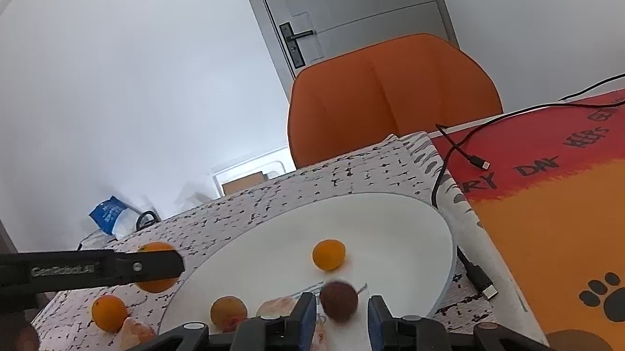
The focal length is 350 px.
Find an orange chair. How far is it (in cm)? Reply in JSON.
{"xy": [392, 95], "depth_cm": 77.1}
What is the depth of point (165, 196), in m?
1.876
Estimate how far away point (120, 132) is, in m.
1.703
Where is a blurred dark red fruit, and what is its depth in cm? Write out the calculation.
Position in the image: (338, 301)
Edge pixels: (329, 317), (347, 283)
Size in the image = √((347 − 329)² + (317 − 283)²) = 38 px
Actual size ≈ 2.2 cm
Depth = focal length × actual size / size in the image = 350 × 2.2 / 38 = 20.3 cm
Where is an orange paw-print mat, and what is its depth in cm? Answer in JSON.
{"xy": [566, 237], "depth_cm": 21.7}
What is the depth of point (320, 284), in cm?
25.8
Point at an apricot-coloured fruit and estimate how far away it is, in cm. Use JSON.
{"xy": [229, 311], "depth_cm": 22.7}
